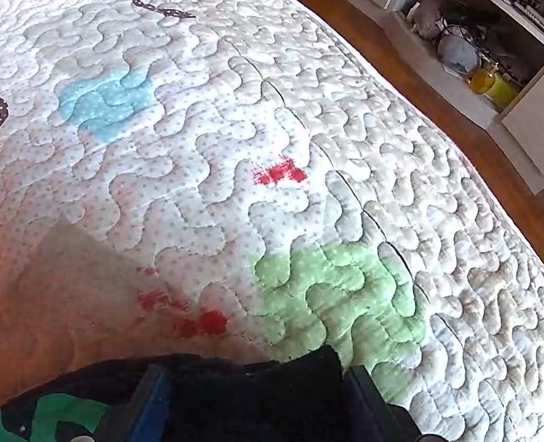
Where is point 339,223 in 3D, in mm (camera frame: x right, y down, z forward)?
(33, 1, 177)

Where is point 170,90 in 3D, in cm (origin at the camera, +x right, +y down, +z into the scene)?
(-5.5, -7.4, 19.0)

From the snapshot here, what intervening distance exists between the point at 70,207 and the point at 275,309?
105 millimetres

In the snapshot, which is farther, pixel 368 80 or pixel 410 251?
pixel 368 80

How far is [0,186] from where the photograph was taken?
150 millimetres

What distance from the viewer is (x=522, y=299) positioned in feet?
0.608

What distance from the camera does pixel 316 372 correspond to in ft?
0.373

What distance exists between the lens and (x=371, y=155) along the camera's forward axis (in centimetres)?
20.3

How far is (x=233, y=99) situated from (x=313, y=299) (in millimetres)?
115

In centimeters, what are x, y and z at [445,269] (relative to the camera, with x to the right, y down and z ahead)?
(9.5, 2.4, 18.3)

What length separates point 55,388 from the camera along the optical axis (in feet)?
0.345

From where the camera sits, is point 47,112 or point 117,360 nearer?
point 117,360

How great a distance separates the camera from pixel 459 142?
1097 mm

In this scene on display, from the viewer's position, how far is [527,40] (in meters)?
1.022

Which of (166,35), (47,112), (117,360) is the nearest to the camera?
(117,360)

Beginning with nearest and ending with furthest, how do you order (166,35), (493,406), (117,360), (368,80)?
1. (117,360)
2. (493,406)
3. (166,35)
4. (368,80)

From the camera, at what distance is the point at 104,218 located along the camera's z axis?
0.496 ft

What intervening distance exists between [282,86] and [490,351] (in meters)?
0.189

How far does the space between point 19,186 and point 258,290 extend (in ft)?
0.426

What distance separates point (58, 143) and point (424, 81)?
52.54 inches

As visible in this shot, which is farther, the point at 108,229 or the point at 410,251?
the point at 410,251

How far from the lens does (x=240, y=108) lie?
0.191 metres

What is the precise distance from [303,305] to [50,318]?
0.107 m
